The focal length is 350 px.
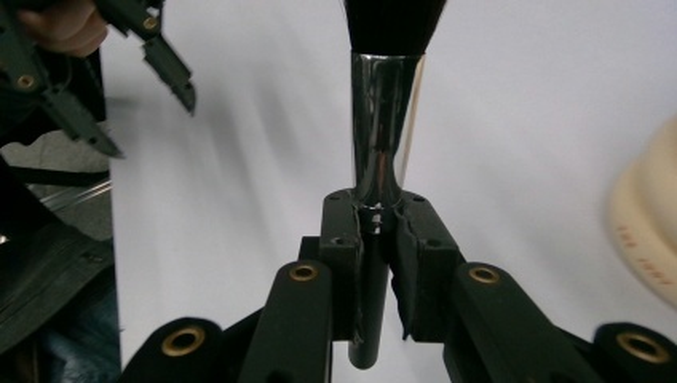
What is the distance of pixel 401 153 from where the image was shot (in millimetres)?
84

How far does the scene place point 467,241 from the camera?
0.667 feet

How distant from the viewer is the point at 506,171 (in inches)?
8.74

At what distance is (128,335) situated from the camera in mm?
217

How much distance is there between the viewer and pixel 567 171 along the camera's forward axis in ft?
0.699

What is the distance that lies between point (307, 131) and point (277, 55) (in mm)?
114

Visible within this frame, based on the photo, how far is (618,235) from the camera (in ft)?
0.563

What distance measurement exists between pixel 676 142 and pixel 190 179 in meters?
0.291

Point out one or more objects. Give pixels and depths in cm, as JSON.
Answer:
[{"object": "shiny metal ferrule", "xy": [380, 133], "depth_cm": 7.9}]

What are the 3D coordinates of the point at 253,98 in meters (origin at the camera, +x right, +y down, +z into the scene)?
(-0.077, -0.085, 0.316)

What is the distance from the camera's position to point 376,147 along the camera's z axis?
0.269ft

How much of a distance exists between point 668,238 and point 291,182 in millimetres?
207

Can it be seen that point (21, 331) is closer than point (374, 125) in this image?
No

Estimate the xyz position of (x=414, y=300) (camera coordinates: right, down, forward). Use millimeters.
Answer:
(17, 24, 75)

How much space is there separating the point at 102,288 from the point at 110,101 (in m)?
0.196

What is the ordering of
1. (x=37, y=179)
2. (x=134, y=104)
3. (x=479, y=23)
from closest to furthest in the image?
(x=479, y=23) < (x=134, y=104) < (x=37, y=179)

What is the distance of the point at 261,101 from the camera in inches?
12.27

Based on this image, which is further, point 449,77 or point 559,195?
point 449,77
